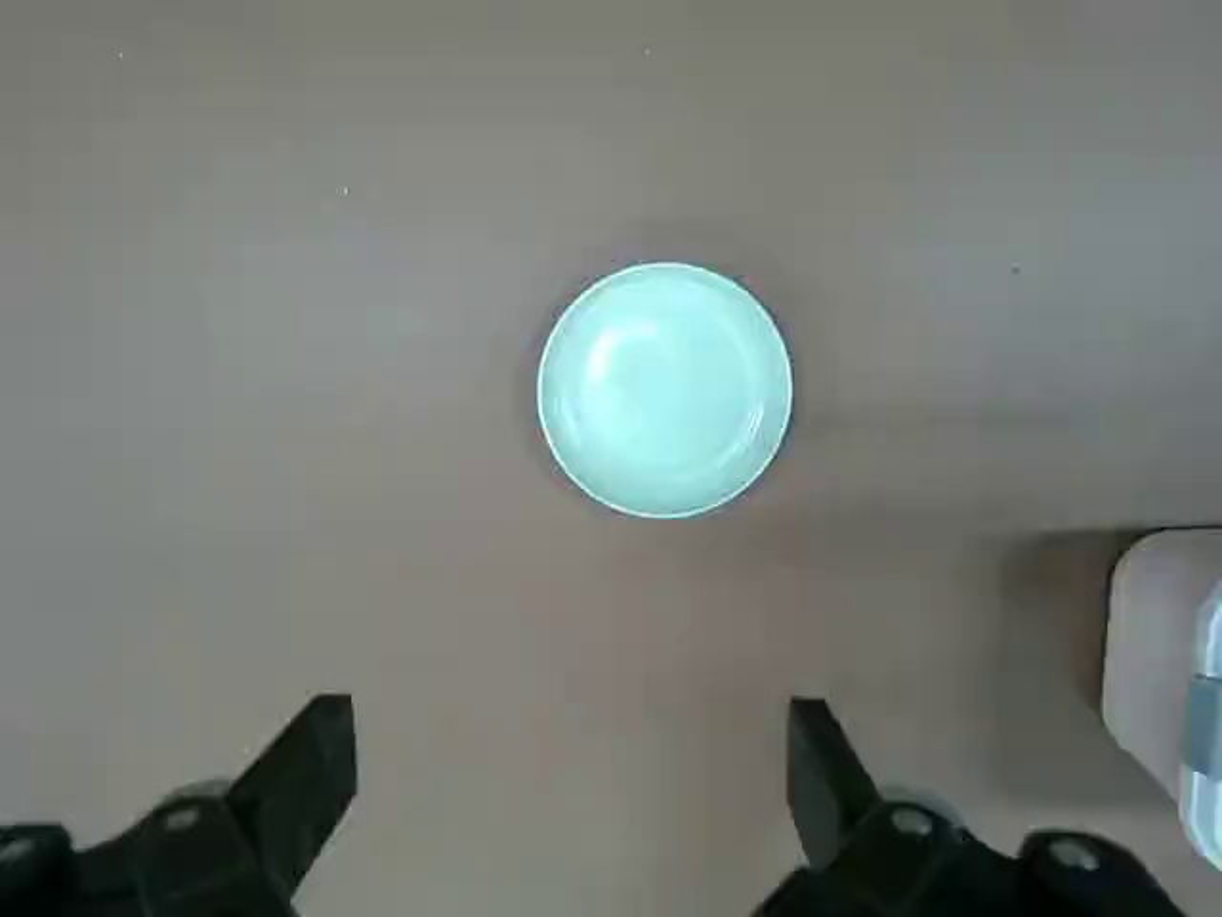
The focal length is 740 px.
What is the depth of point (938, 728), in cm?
64.4
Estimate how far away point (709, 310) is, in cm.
58.5
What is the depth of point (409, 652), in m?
0.644
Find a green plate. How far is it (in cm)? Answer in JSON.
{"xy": [663, 367], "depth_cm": 59.4}
